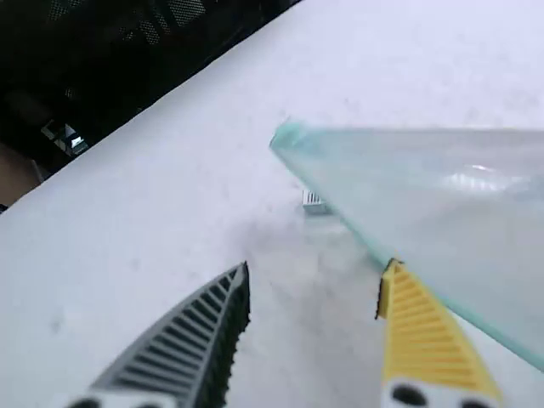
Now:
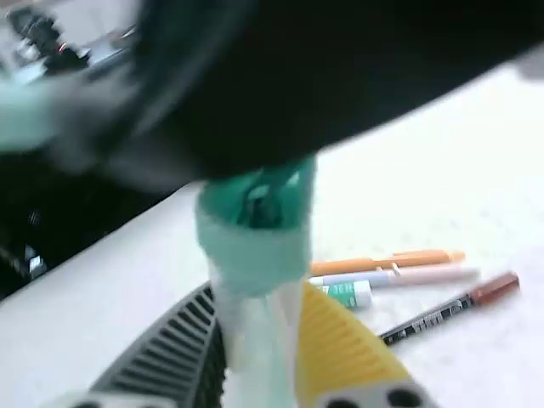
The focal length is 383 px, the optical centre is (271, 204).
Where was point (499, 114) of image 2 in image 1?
out of view
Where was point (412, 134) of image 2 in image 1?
out of view
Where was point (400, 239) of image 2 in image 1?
[467, 114]
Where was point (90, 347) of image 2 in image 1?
[131, 206]
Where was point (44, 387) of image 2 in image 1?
[90, 239]
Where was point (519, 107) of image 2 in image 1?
out of view
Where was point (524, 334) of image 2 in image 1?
out of view
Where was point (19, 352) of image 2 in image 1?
[63, 207]
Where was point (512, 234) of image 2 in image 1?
out of view
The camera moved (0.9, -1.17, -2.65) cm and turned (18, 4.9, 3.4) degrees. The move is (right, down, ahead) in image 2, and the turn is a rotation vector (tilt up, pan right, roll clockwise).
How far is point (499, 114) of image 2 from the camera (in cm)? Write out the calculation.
Same point in image 1: out of view, so can't triangulate
Depth by eye: about 45.6 cm
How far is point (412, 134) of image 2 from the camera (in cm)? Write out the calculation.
Same point in image 1: out of view, so can't triangulate
Depth by eye: about 48.2 cm
